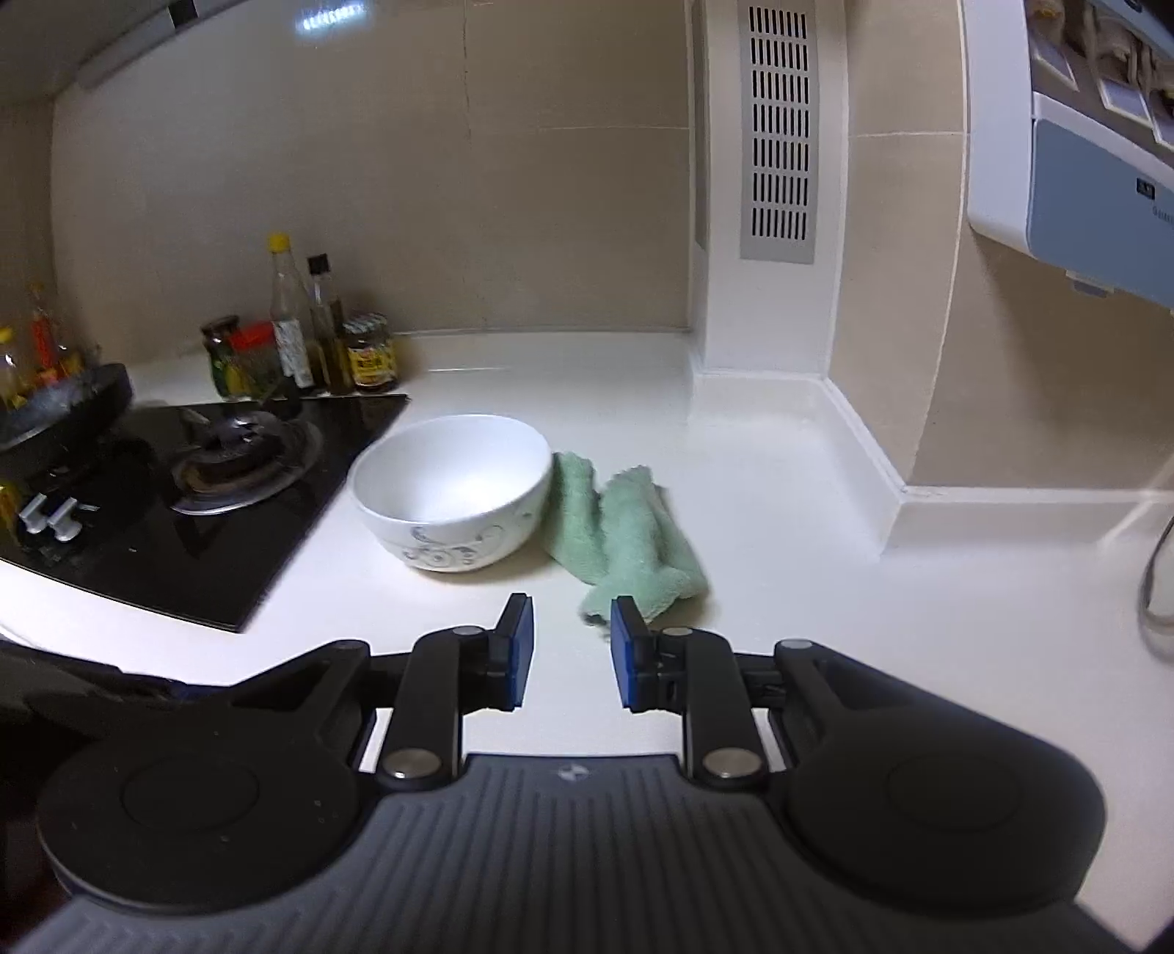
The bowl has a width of 14.5cm.
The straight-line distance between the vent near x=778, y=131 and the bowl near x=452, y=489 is 45.8cm.
